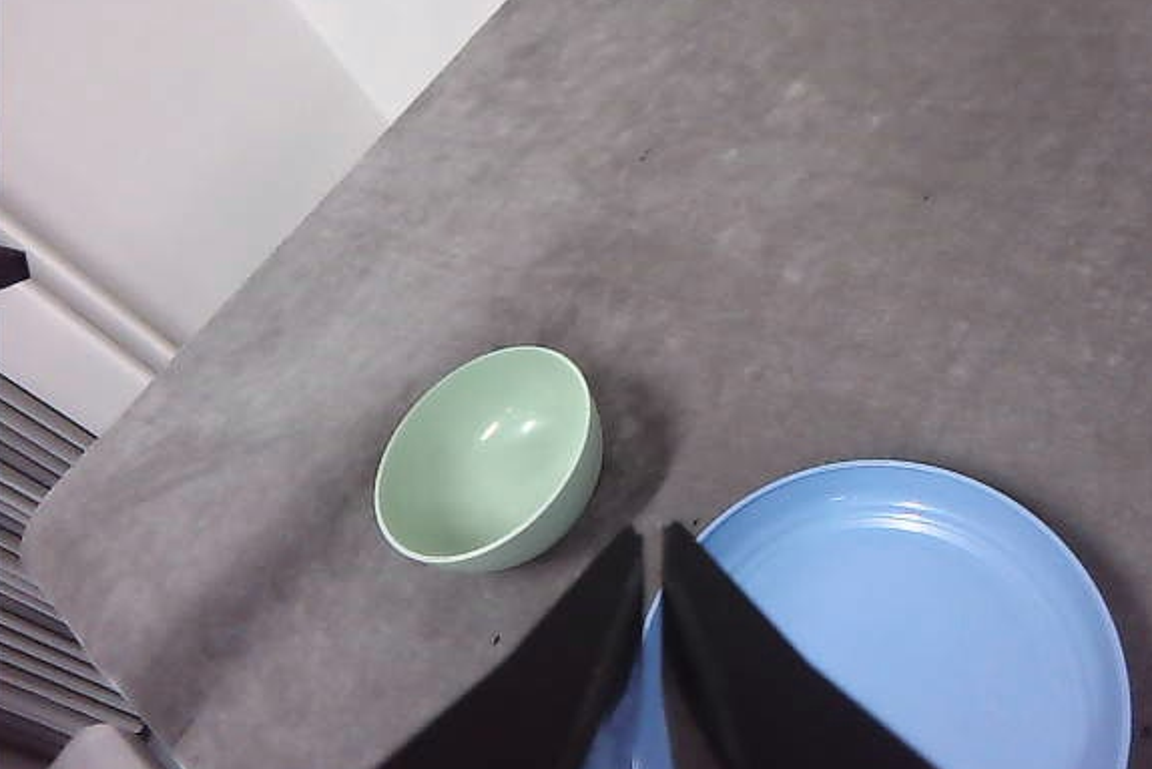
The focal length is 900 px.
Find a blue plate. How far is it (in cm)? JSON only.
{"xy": [910, 581], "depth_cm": 40.2}
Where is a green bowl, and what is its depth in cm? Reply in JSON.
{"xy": [492, 462], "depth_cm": 55.4}
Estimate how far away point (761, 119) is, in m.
0.656
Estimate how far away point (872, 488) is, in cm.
41.8
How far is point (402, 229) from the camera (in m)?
0.769
